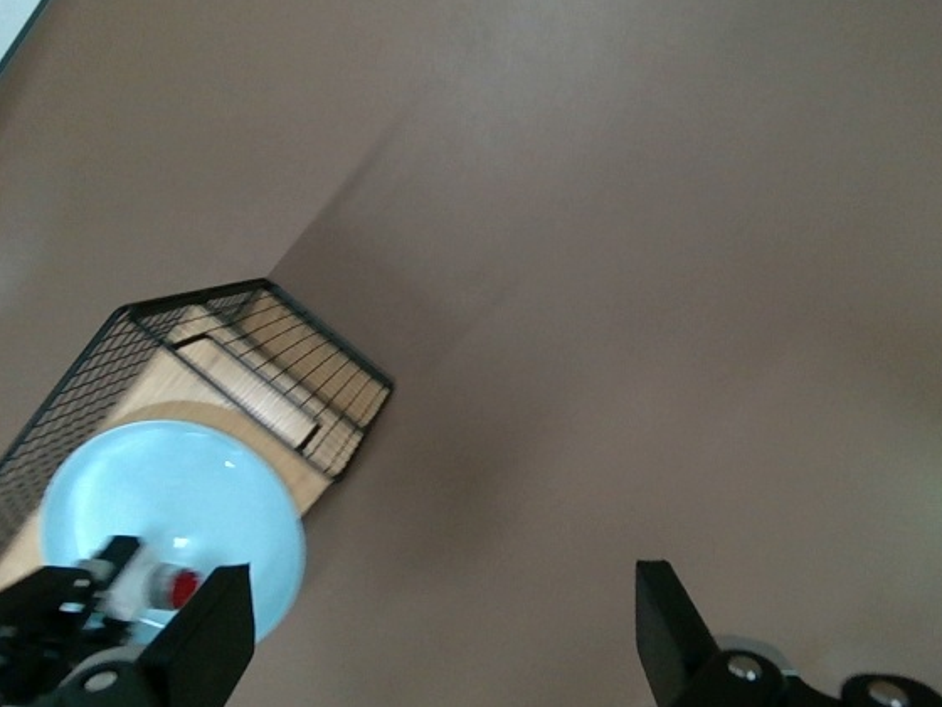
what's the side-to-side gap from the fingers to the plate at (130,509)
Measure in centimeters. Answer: Left: 24.2 cm
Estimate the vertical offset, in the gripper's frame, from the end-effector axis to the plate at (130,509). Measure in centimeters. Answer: Down: 9.8 cm
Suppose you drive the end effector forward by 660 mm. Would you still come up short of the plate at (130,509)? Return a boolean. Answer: False
